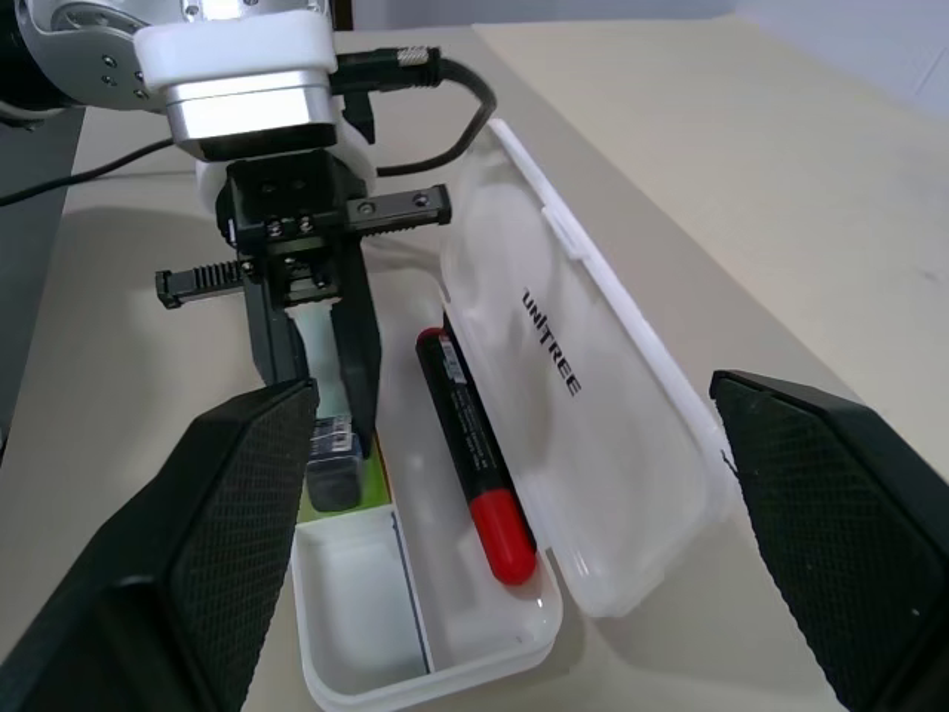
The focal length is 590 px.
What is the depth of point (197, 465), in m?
0.067
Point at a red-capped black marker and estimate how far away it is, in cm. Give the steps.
Location: (470, 447)
Edge pixels: (454, 462), (497, 445)
Apparent size = √((497 - 454)² + (462 - 445)²) = 46 px
True size ≈ 1.8 cm
Depth = focal length × true size / apparent size = 590 × 1.8 / 46 = 23.1 cm
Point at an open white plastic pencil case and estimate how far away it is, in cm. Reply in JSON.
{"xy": [623, 430], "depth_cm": 17.5}
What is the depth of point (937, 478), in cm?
6.4
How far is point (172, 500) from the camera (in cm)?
6.2
